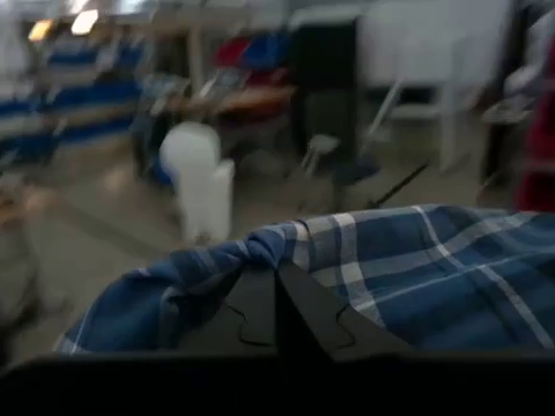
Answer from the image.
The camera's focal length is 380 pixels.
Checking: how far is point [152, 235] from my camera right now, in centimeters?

Roughly 318.0 centimeters.

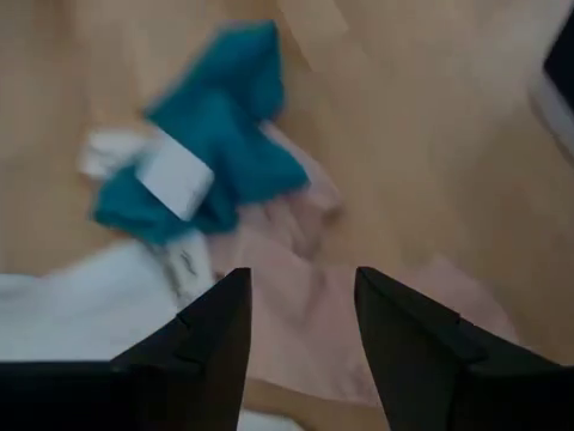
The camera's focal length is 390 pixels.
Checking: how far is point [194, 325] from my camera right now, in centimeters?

Roughly 6.9 centimeters.

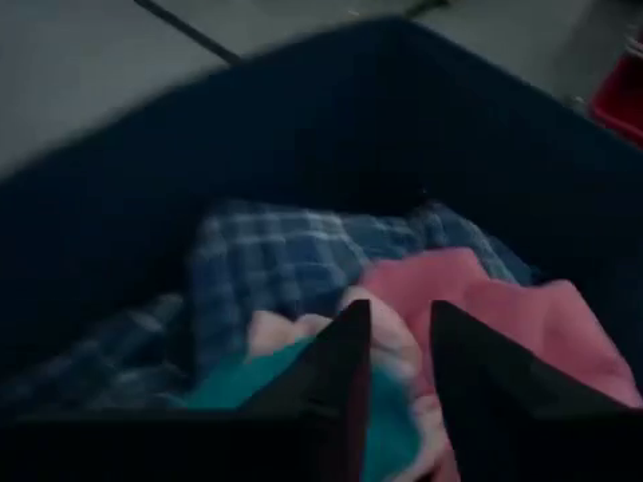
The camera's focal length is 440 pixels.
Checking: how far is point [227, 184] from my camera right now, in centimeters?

Roughly 29.9 centimeters.

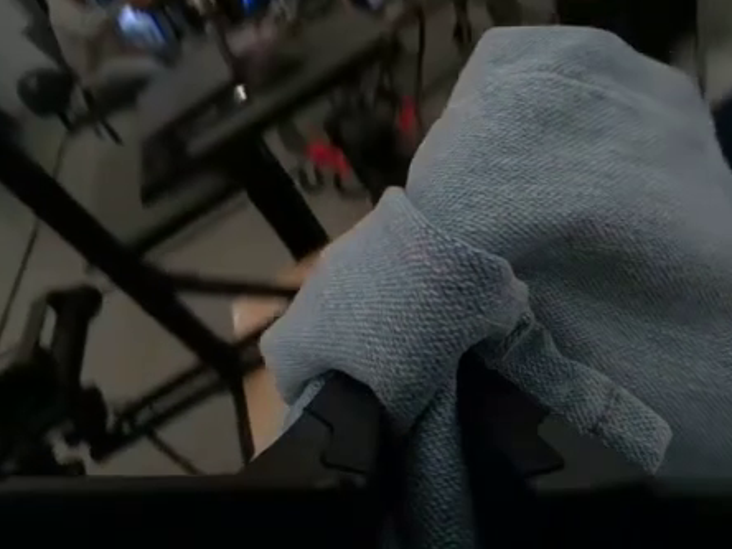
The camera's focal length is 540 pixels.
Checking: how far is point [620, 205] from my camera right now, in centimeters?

Roughly 10.4 centimeters.

